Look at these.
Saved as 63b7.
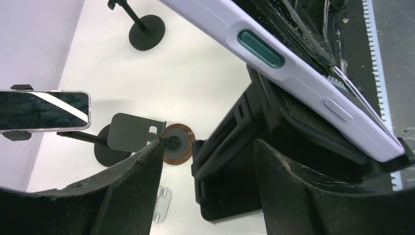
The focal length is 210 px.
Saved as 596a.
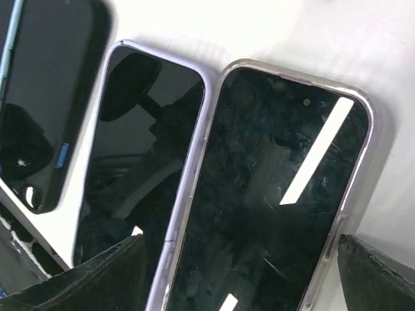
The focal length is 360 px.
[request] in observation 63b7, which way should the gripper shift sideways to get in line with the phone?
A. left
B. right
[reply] A. left
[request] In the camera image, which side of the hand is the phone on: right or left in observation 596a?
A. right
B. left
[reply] A. right
